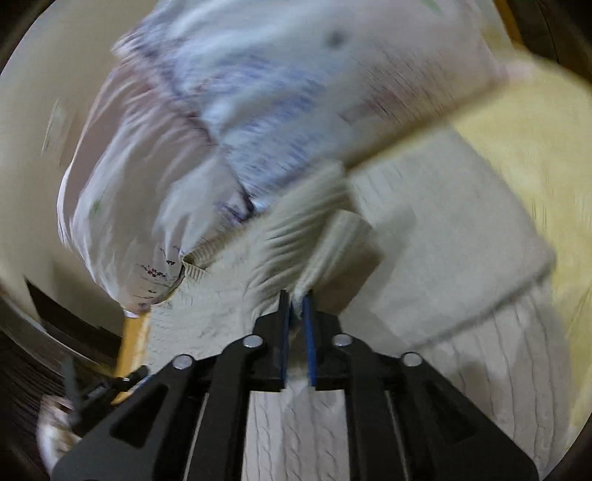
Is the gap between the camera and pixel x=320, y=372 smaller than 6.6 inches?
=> yes
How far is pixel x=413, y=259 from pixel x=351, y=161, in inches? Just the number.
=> 5.6
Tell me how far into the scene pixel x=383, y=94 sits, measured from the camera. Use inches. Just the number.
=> 7.1
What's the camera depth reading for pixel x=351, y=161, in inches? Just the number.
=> 9.4
